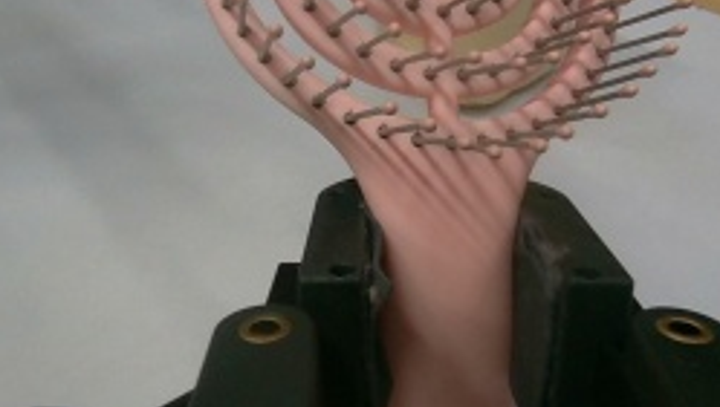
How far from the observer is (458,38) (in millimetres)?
78

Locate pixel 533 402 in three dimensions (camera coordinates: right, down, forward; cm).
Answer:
(2.2, 2.5, 7.9)

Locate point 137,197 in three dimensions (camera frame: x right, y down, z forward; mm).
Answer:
(-97, -3, 278)

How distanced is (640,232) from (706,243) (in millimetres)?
25

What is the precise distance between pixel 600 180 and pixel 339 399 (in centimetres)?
22.7

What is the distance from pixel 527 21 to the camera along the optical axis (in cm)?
7.8

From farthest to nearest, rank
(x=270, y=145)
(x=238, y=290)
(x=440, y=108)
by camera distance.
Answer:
1. (x=270, y=145)
2. (x=238, y=290)
3. (x=440, y=108)

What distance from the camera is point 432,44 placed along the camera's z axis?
0.253 feet

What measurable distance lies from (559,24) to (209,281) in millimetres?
190

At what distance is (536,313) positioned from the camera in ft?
0.259

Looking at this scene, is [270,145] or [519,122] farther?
[270,145]

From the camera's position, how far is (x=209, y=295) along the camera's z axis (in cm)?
23.6

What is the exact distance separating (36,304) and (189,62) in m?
0.174

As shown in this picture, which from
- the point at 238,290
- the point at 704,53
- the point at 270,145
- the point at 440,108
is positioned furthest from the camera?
the point at 704,53

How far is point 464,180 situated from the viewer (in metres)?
0.077

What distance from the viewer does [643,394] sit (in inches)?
2.53

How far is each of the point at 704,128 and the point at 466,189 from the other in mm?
268

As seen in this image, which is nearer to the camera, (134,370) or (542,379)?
(542,379)

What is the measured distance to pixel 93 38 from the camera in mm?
385

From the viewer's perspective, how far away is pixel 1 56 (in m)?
0.376

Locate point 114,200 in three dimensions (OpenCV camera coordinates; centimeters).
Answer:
(-10.7, -0.1, 27.7)
